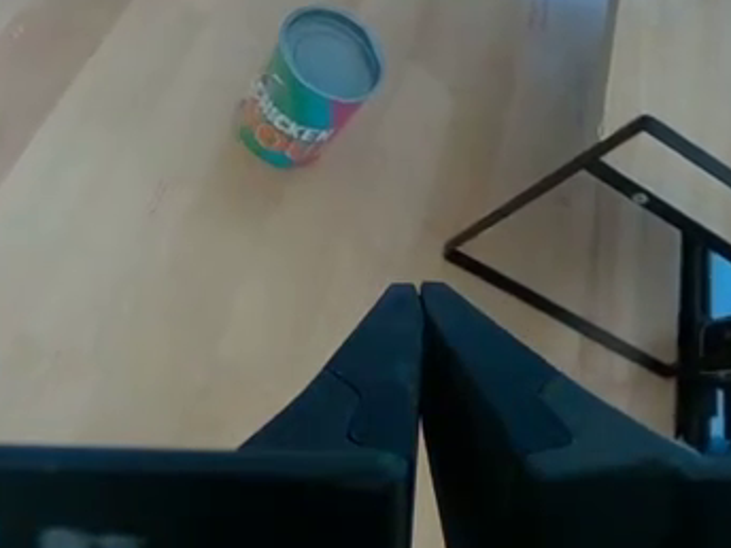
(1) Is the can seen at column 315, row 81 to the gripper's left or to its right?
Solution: left
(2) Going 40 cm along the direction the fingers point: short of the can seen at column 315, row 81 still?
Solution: no
